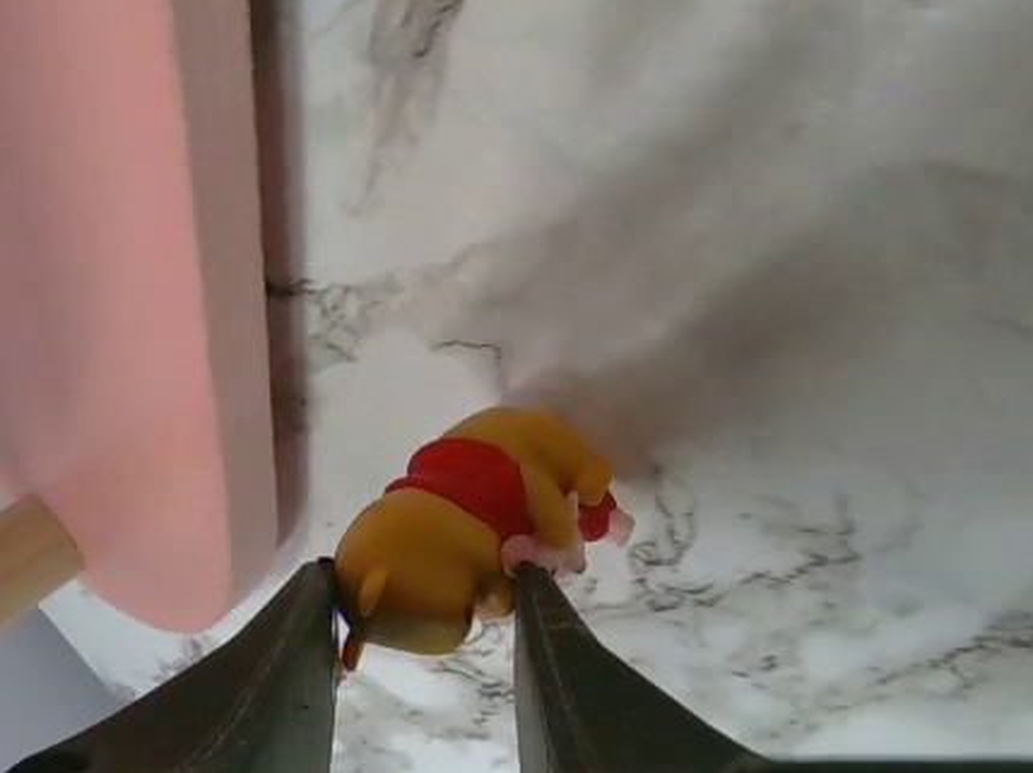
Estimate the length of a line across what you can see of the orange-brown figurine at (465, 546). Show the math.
Physical span ~ 2.9 cm
Edges: (412, 459), (506, 612)
Span in pixels = sqrt((506 - 412)**2 + (612 - 459)**2) = 180 px
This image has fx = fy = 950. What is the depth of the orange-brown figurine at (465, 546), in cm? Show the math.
Distance = focal length * physical span / span in pixels = 950 * 2.9 / 180 = 15.3 cm
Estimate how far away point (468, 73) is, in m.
0.142
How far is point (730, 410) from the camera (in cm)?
14.6
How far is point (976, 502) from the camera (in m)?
0.129
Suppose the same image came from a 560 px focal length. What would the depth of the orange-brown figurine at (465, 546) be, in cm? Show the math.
Distance = focal length * physical span / span in pixels = 560 * 2.9 / 180 = 9.0 cm
